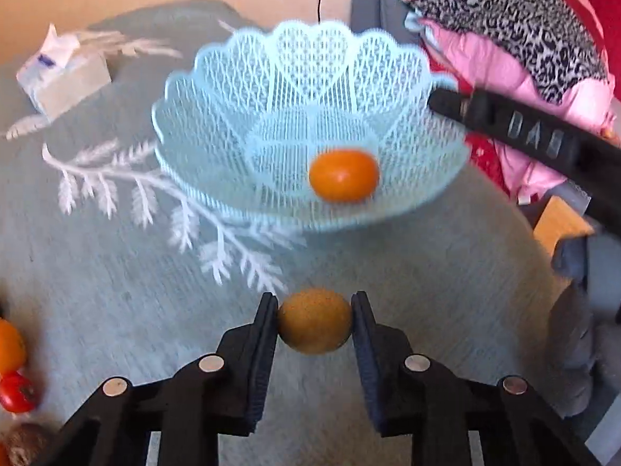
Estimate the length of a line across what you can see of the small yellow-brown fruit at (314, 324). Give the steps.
Physical span: about 2.4 cm
Edge pixels: (314, 288), (314, 355)
Span in the image = 355 - 288 = 67 px
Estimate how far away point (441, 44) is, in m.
1.12
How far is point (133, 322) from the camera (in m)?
0.15
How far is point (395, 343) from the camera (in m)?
0.09
